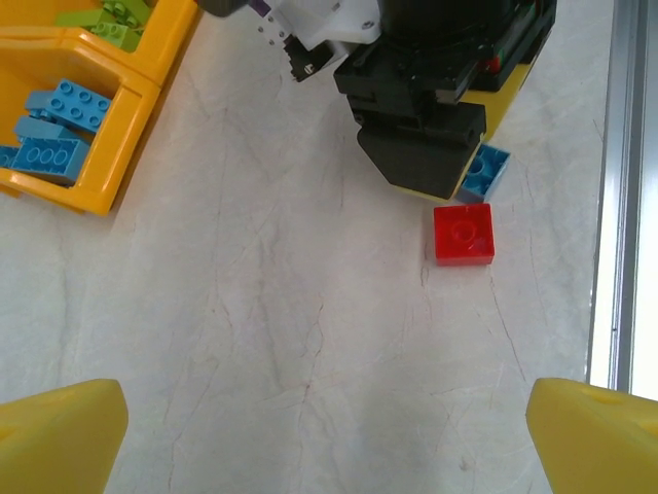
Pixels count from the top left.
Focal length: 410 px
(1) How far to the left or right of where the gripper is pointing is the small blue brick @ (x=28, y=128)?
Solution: Probably 26.8 cm to the left.
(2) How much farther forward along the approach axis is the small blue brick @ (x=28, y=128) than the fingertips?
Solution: The small blue brick @ (x=28, y=128): 30.7 cm.
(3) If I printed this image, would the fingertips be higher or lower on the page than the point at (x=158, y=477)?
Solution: The fingertips are higher in the image.
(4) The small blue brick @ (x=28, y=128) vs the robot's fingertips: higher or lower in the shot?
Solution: The small blue brick @ (x=28, y=128) is higher in the shot.
